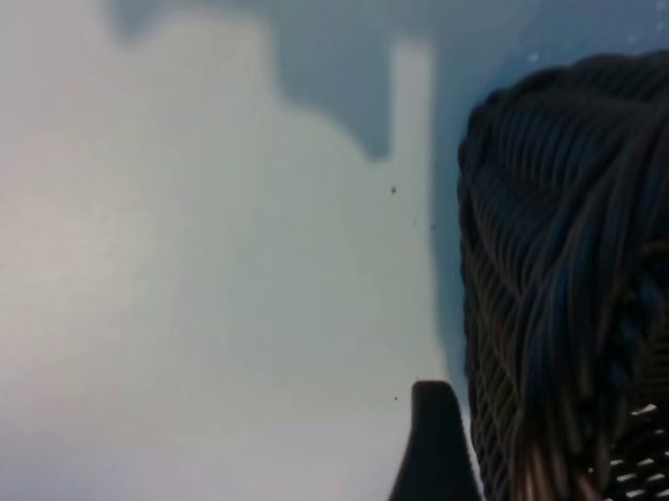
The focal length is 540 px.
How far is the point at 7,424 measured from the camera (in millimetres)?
201

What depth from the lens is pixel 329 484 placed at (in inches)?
9.62
